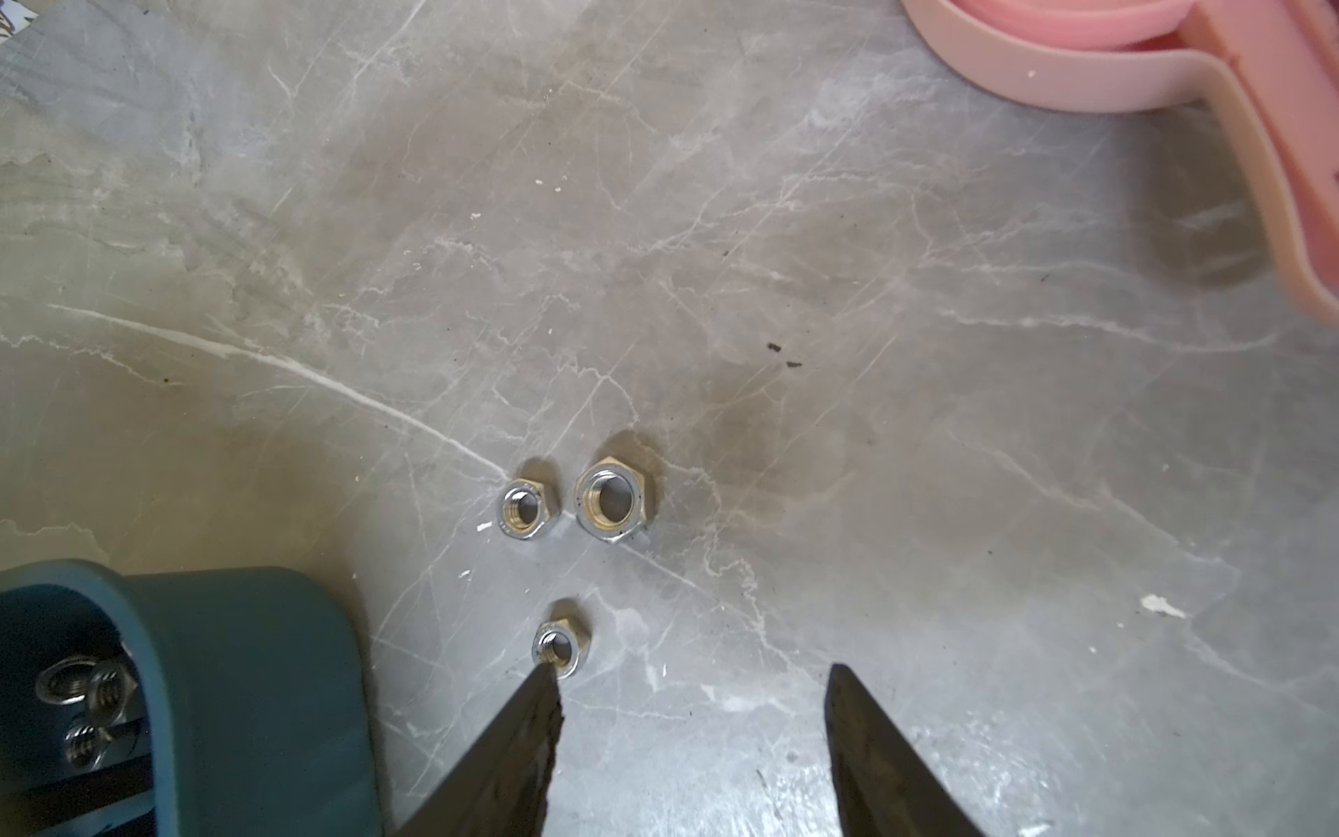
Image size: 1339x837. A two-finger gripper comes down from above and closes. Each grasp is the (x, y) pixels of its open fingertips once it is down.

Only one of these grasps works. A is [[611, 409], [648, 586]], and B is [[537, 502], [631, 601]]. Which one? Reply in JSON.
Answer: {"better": "A", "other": "slips"}

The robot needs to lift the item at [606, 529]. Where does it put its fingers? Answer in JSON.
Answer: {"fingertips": [[615, 427], [620, 568]]}

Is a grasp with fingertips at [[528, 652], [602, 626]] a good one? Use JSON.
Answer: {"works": true}

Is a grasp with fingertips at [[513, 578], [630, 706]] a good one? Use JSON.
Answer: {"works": true}

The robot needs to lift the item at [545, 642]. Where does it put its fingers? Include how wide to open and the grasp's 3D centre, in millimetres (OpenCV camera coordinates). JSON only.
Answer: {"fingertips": [[524, 594], [616, 686]], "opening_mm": 44, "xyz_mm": [-37, 70, 162]}

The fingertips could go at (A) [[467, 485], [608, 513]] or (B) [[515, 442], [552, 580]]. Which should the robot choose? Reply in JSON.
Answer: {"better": "B", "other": "blocked"}

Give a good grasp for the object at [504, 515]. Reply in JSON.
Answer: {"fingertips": [[531, 448], [535, 573]]}

